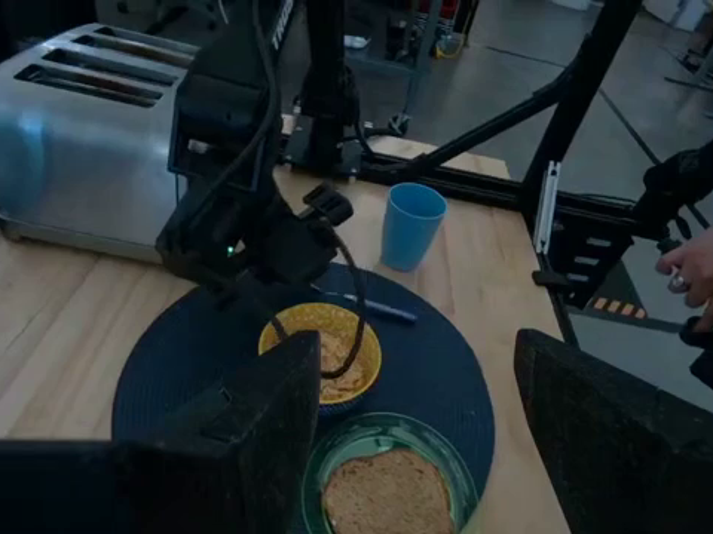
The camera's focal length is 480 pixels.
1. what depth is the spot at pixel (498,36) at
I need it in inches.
196.9
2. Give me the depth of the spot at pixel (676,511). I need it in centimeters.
5.6
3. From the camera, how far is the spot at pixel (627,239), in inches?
34.2
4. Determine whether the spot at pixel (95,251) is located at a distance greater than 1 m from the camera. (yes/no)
No
